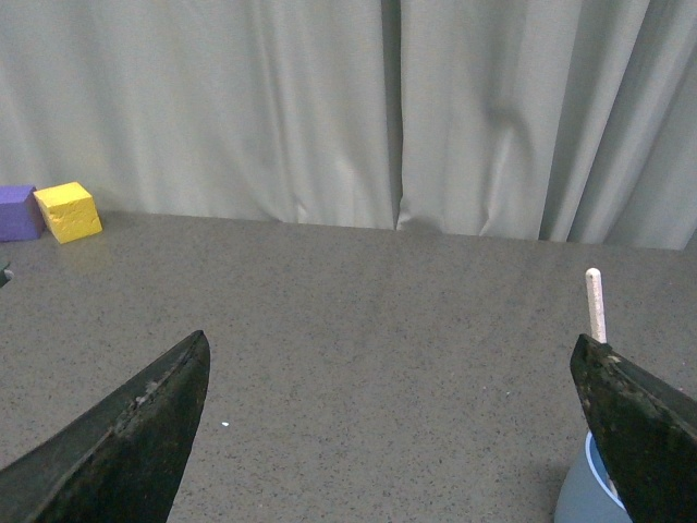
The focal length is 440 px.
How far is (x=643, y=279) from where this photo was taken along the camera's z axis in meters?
0.618

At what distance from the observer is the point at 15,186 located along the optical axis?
65.3 centimetres

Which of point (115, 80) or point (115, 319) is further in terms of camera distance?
point (115, 80)

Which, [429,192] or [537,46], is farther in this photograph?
[429,192]

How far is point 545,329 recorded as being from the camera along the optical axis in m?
0.513

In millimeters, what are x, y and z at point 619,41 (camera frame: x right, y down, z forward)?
(337, -280, 535)

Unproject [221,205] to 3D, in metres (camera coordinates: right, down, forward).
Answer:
(-0.202, -0.100, 0.693)

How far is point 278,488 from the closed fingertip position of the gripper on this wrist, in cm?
28.8

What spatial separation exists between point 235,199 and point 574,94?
513 mm

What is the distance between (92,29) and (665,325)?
0.811 meters

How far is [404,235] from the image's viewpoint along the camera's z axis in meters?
0.688

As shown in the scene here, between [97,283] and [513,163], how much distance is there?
58.7 centimetres

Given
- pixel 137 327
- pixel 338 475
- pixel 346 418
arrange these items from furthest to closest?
pixel 137 327 > pixel 346 418 > pixel 338 475

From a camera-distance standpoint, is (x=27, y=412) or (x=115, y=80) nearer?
(x=27, y=412)

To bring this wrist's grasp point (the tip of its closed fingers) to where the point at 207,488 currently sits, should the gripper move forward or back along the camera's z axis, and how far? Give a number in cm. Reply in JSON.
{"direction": "forward", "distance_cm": 23.3}

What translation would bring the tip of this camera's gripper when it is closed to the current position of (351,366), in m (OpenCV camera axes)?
(-0.007, 0.083, 0.344)

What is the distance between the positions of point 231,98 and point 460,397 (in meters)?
0.480

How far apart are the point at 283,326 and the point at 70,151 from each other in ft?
1.463

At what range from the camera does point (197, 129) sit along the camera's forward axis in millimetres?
622

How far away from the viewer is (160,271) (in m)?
0.570

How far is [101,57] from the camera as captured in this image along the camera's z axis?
56.9 centimetres

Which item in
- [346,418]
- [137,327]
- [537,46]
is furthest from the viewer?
[537,46]

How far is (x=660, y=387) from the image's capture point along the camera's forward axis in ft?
0.253

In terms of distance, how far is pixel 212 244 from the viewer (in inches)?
25.15

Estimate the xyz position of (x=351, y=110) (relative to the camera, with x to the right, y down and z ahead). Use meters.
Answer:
(0.004, -0.215, 0.595)

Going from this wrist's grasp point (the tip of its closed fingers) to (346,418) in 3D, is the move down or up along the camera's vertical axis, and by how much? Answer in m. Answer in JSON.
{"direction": "down", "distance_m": 0.118}

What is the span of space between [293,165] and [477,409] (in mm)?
421
